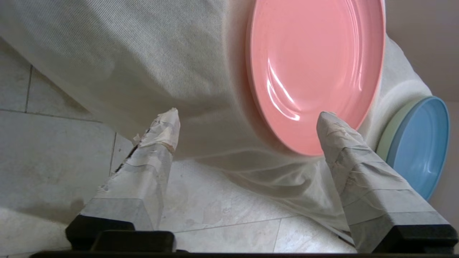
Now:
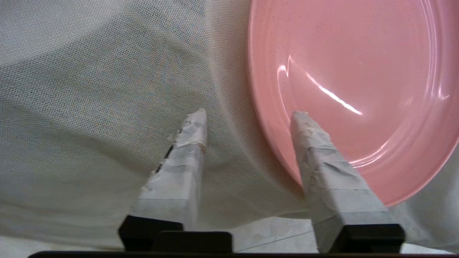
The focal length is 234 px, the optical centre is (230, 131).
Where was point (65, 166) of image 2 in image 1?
[86, 66]
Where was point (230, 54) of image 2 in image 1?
[238, 16]
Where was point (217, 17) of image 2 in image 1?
out of view
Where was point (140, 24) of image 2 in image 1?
out of view
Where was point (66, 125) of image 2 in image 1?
[110, 27]
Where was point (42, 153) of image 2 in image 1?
[76, 47]
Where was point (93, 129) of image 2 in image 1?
[128, 38]
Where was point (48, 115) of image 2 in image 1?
[101, 14]
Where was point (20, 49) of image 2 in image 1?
out of view
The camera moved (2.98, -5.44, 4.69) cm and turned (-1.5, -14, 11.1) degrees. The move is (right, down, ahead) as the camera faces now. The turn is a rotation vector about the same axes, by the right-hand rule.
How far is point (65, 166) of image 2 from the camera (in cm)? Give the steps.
In image 1: (86, 66)
Lens distortion: small
With the camera's turn undone = (86, 66) rotated by (1.5, 14, -11.1) degrees = (146, 88)
Disparity in x = 146 - 65 = 81 px
Pixels from centre = 146 - 230 = -84 px
Depth = (focal length * move right - pixels from centre * move ahead) / disparity = (234 * 2.98 - (-84) * 4.69) / 81 = (697.32 - (-393.96)) / 81 = 1091.28 / 81 = 13.5 cm
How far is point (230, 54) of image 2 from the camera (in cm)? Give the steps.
In image 1: (238, 16)
Lens distortion: small
With the camera's turn undone = (238, 16) rotated by (1.5, 14, -11.1) degrees = (273, 0)
Disparity in y = 0 - 54 = -54 px
Pixels from centre = 0 - 131 = -131 px
Depth = (focal length * move down - pixels from centre * move ahead) / disparity = (234 * (-5.44) - (-131) * 4.69) / (-54) = (-1272.96 - (-614.39)) / (-54) = -658.57 / (-54) = 12.2 cm
